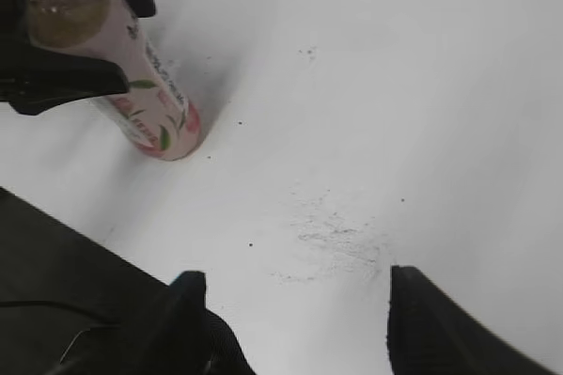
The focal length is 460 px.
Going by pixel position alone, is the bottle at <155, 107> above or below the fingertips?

above

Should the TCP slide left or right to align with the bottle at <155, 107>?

left

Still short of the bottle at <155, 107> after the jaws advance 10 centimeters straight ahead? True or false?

true

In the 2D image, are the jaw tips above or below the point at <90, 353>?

above

